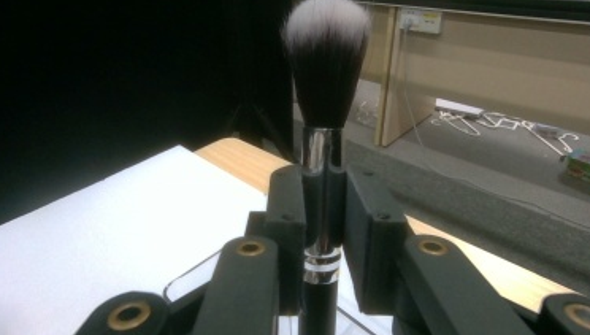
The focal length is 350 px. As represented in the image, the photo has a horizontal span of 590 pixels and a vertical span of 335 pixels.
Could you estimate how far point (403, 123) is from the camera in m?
1.899

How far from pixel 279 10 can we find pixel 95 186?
3.484ft

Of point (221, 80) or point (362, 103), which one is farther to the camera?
point (362, 103)

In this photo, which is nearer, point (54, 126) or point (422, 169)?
point (54, 126)

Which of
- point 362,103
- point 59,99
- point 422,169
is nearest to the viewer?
point 59,99

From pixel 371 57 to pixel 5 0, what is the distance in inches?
54.34

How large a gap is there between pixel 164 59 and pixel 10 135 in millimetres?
438

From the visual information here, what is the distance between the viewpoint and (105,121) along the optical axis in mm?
896

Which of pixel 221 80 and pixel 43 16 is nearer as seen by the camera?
pixel 43 16

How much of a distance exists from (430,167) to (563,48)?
0.702 m

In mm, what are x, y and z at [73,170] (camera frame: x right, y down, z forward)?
(-558, 8, 856)

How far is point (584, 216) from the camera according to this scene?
54.72 inches

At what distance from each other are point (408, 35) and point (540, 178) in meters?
0.901

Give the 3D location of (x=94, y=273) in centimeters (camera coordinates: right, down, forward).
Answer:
(-19.5, 10.4, 33.0)

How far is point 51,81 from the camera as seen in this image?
2.482 feet

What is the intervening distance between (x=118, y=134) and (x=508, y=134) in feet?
6.511

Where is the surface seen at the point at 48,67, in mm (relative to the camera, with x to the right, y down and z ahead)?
(-542, -220, 744)

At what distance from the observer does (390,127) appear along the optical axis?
1.816 m

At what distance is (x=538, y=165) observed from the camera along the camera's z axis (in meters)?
1.697

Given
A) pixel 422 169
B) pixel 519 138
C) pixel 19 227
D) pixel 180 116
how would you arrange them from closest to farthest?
pixel 19 227, pixel 180 116, pixel 422 169, pixel 519 138

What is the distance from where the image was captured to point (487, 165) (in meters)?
1.700

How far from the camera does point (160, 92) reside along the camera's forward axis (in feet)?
3.375

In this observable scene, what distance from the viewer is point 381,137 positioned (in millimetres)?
1817
